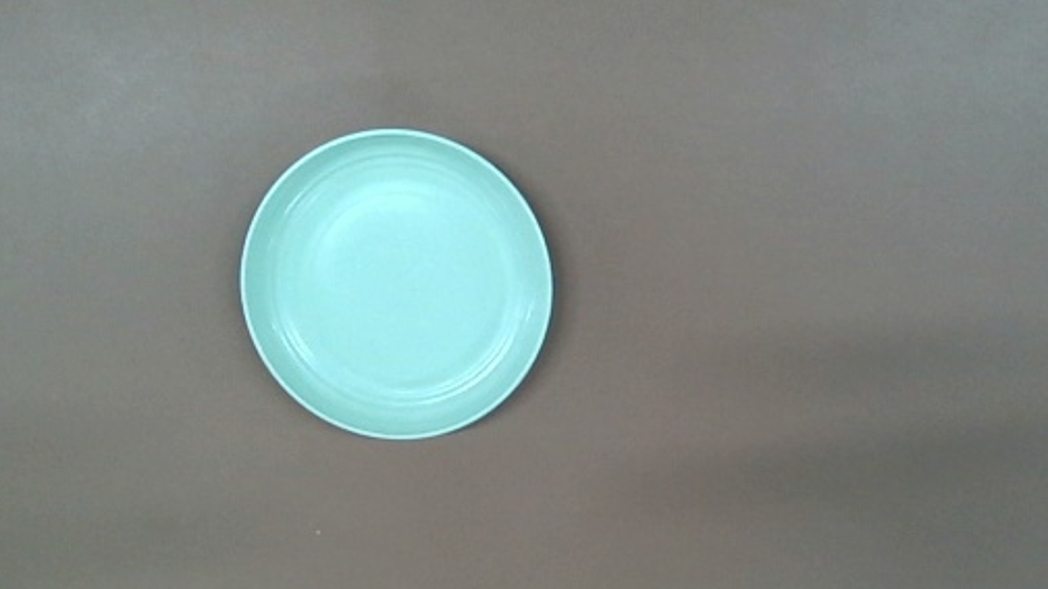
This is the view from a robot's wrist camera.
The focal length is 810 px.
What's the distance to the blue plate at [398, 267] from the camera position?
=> Roughly 52.9 centimetres from the viewpoint.
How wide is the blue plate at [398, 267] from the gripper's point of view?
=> I'd say 19.7 centimetres.
